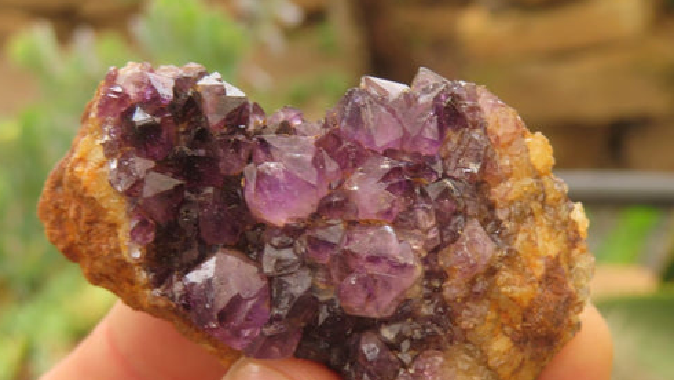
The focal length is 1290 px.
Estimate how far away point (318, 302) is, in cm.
15.6
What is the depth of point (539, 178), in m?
0.16
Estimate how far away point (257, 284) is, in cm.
15.4
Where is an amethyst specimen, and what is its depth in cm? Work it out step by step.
Location: (345, 237)
Edge pixels: (77, 146), (577, 320)
Size in the image = √((577 - 77)² + (320 - 146)²) = 529 px
Real size ≈ 6.4 cm
Depth = focal length · real size / size in the image = 1290 · 6.4 / 529 = 15.6 cm
